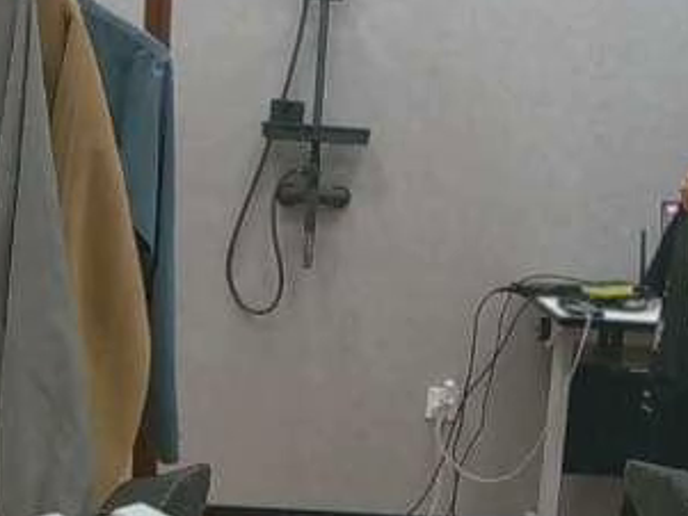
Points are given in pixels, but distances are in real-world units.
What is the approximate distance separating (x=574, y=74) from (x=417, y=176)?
49.7cm

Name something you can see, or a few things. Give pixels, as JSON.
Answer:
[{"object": "garment", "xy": [145, 220]}]

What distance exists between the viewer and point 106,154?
1.007 metres

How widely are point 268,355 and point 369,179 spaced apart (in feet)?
1.797

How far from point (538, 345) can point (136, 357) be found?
158.8cm

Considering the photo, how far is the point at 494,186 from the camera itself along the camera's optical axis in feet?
7.885

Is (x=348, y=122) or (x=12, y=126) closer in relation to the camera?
(x=12, y=126)

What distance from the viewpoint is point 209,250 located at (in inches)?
95.36

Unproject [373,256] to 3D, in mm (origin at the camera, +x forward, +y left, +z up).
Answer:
(2424, -82, 2)

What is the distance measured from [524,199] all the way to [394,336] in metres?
0.510

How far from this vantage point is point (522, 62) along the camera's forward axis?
236.9 centimetres

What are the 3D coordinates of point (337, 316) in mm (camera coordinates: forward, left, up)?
(2442, 17, -159)

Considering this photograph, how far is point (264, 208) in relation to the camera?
2.410 m

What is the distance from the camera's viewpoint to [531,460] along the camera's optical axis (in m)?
2.463

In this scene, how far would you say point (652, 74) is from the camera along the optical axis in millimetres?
2371

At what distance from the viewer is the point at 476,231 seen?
241.7 centimetres

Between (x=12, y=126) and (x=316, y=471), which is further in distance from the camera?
(x=316, y=471)

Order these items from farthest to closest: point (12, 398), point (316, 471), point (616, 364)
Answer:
point (316, 471) → point (616, 364) → point (12, 398)
